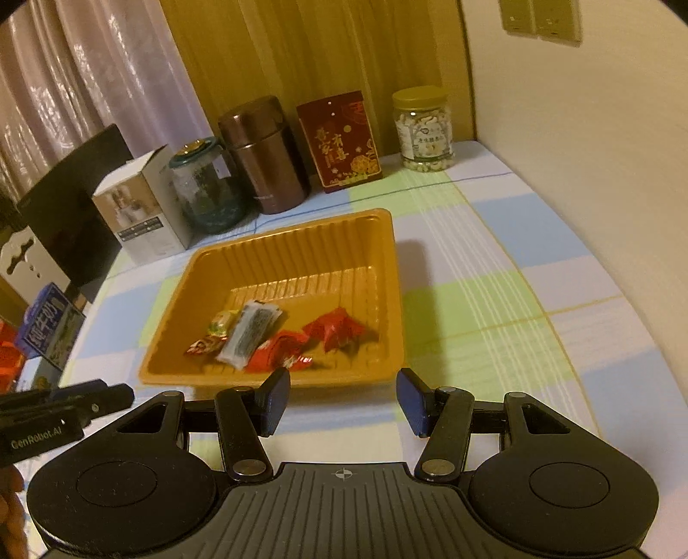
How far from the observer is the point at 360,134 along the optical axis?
18.78 inches

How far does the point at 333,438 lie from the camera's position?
0.267m

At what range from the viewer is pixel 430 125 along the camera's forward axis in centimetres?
46.0

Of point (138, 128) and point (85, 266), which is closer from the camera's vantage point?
point (85, 266)

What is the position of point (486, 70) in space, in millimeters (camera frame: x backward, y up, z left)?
(-423, 400, -250)

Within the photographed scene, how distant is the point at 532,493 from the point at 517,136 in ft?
1.795

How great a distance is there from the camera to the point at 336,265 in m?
0.403

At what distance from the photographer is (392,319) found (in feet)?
0.850

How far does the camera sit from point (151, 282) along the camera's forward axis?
1.691 ft

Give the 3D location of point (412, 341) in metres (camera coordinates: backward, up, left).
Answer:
(-0.315, -0.044, -0.067)

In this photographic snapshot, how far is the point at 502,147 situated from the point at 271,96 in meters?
0.414

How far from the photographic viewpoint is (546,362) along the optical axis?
0.258 metres

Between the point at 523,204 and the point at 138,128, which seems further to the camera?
the point at 138,128

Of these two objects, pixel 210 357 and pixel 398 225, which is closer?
pixel 210 357

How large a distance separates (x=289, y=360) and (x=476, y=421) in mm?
245

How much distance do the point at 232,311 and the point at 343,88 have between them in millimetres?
431

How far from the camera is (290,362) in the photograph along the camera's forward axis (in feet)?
1.002
